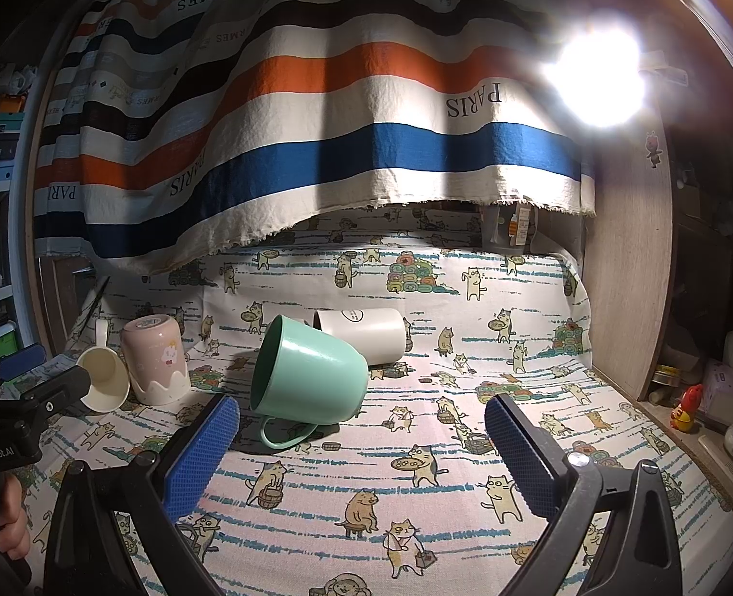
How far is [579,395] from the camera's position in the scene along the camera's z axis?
0.289 meters

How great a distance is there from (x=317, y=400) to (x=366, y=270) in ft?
0.813

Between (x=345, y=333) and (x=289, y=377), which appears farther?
(x=345, y=333)

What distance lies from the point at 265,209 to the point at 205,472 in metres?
0.318

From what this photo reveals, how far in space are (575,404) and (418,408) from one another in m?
0.198

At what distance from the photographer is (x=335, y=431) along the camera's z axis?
25.7 centimetres

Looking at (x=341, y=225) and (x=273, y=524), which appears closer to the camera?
(x=273, y=524)

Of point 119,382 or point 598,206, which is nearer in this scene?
point 119,382

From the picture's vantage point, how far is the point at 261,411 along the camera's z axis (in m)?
0.216

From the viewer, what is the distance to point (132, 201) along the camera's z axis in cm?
39.0

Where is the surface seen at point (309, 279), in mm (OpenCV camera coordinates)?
(-85, -28, 442)

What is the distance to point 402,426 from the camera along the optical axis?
26.3 centimetres

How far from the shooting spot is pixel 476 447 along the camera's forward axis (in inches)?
9.04

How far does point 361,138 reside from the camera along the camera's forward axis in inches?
13.57

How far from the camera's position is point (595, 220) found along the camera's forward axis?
354 millimetres

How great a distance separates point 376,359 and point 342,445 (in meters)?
0.148

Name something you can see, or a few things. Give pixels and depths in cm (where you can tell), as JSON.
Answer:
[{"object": "white cup", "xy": [363, 334], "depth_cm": 35.7}, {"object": "wooden panel", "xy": [623, 274]}, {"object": "bright lamp", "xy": [599, 79]}, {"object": "cat-print cloth", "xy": [411, 505], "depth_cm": 16.9}, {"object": "green mug", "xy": [310, 372], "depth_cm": 22.1}]

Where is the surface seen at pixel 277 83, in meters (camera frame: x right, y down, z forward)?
(-0.115, -0.282, 0.299)
